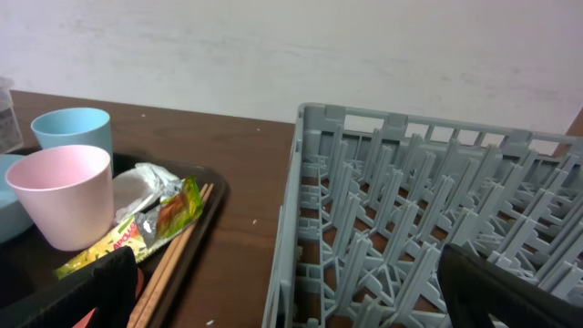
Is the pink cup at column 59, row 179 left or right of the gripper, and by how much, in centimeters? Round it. Left: 23 centimeters.
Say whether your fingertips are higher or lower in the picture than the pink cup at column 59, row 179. Lower.
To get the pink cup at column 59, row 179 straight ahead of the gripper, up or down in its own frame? Down.
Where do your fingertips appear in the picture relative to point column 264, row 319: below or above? Above.
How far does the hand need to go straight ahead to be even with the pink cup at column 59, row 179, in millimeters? Approximately 183 millimeters.
